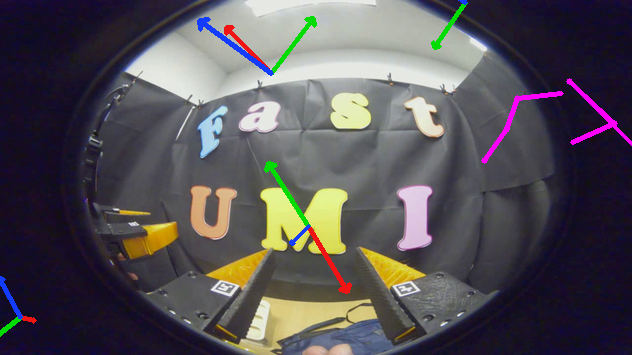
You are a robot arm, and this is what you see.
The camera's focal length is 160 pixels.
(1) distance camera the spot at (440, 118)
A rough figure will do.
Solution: approx. 61 centimeters
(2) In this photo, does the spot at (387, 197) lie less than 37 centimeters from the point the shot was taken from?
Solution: nope
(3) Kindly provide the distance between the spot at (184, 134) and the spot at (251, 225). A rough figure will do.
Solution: approx. 92 centimeters
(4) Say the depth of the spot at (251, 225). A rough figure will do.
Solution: approx. 66 centimeters
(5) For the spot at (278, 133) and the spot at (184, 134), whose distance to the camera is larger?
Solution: the spot at (184, 134)
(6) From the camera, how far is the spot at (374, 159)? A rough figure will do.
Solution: approx. 65 centimeters
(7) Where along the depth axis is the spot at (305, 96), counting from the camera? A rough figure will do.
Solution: approx. 74 centimeters
